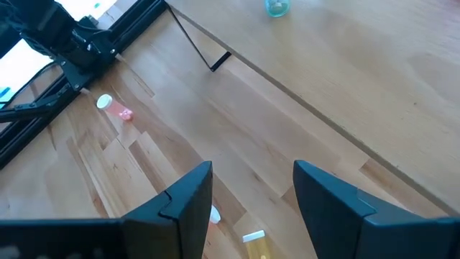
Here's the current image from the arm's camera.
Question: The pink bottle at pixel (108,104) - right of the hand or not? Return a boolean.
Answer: false

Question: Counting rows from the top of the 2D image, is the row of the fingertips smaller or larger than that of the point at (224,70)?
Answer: larger

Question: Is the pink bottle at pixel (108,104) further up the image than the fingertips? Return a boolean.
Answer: true

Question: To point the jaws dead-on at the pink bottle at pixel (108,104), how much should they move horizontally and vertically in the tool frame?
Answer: 22.4 cm left / 4.1 cm down

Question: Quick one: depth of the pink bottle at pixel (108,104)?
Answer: approximately 38.7 cm

